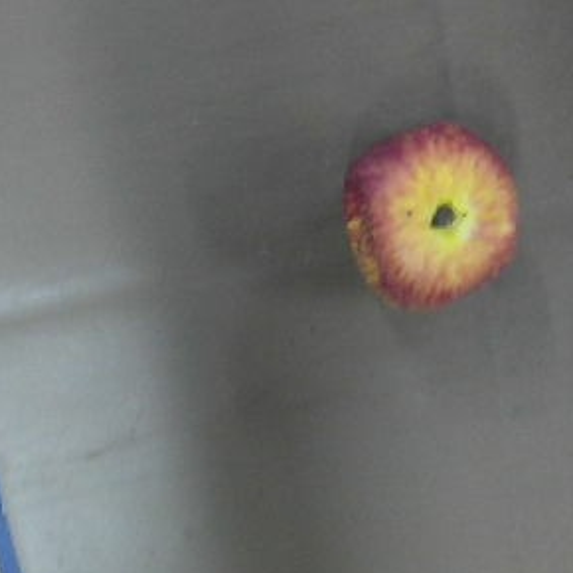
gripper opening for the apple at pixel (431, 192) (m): 0.062
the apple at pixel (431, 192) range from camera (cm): 33.0
